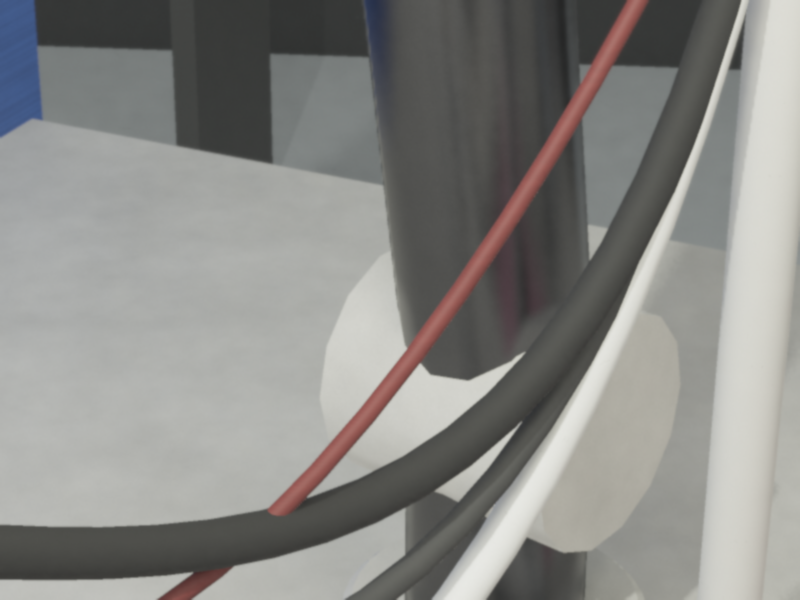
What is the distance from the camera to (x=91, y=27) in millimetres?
3777

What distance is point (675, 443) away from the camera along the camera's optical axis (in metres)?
1.042

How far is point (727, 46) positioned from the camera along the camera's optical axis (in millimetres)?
588

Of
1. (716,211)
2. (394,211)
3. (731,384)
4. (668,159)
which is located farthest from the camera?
(716,211)

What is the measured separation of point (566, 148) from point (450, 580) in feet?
0.648

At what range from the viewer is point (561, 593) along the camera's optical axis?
2.722 feet

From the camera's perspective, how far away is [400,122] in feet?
2.379

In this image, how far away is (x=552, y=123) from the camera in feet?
2.378

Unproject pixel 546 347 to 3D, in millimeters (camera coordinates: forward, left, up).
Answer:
(583, -40, -13)

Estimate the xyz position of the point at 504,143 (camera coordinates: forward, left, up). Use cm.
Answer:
(71.8, -3.5, 5.3)

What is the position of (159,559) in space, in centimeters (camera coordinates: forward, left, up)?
(49.5, 5.6, -6.0)

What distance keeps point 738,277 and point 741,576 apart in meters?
0.107

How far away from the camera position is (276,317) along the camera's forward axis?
1.160 meters

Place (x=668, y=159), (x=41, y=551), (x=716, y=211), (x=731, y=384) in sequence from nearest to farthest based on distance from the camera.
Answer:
1. (x=41, y=551)
2. (x=668, y=159)
3. (x=731, y=384)
4. (x=716, y=211)

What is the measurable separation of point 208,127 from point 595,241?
6.006ft

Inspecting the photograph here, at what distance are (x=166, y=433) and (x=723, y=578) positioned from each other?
42.1 cm

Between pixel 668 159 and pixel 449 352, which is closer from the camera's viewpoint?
pixel 668 159

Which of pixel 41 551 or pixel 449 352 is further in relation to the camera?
pixel 449 352

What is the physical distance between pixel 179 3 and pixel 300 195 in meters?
1.674

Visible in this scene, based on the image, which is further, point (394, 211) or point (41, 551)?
point (394, 211)

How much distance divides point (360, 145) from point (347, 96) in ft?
0.704

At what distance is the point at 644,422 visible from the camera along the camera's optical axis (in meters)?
0.809

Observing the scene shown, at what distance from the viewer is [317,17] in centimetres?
373.4
